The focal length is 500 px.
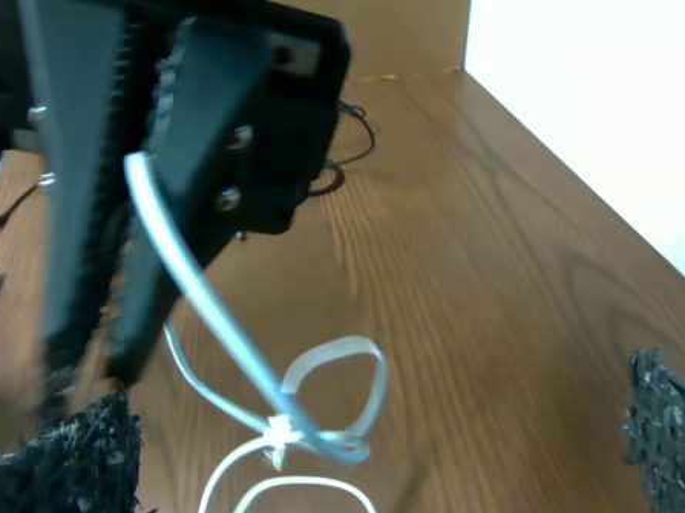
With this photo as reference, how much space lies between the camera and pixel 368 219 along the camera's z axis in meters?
0.62

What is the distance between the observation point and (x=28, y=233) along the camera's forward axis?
2.145ft

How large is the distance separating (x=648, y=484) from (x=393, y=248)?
501 mm

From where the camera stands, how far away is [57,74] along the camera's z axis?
99 millimetres

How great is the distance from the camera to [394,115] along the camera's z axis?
2.665 ft

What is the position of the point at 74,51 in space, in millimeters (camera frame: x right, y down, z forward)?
(-54, -42, 102)

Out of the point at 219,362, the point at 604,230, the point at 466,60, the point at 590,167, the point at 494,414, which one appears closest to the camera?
the point at 494,414

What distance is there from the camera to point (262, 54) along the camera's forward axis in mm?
116

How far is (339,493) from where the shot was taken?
0.38 meters

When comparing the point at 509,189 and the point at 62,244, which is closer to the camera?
the point at 62,244

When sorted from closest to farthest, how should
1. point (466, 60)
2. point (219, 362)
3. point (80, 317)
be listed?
1. point (80, 317)
2. point (219, 362)
3. point (466, 60)

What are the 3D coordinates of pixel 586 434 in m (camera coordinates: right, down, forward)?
(0.201, 0.147, 0.401)

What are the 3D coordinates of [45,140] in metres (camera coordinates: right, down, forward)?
(-0.056, -0.022, 0.096)

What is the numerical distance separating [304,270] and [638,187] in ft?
1.31

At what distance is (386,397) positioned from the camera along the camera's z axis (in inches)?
17.35

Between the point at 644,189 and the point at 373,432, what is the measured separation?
16.21 inches

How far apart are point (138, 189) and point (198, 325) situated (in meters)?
0.45

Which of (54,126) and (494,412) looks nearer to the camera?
(54,126)

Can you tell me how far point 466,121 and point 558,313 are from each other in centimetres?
40.1

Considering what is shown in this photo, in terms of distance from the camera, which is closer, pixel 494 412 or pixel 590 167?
pixel 494 412

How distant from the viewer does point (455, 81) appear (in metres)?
0.89

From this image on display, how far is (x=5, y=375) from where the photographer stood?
1.613 ft

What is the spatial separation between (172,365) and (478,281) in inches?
12.74
